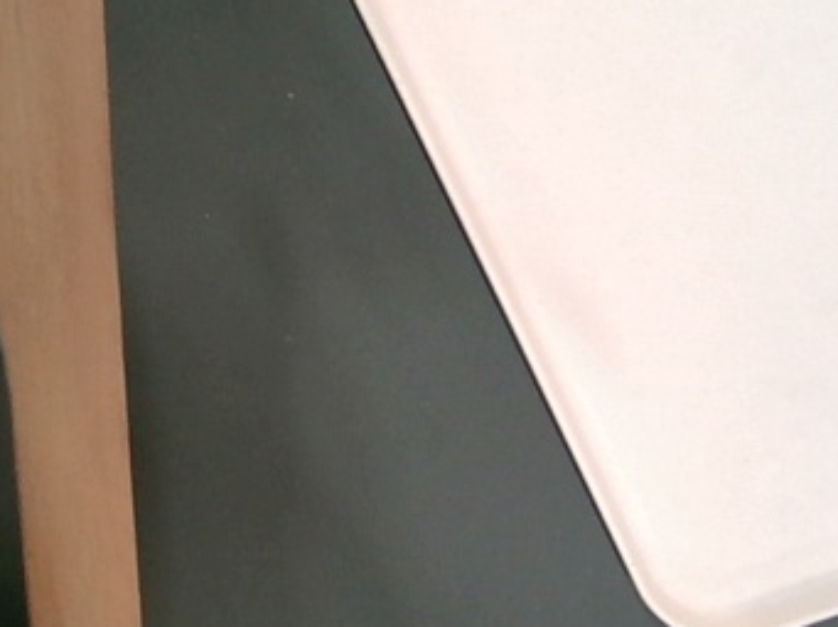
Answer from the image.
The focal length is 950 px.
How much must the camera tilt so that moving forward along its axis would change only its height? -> 13 deg
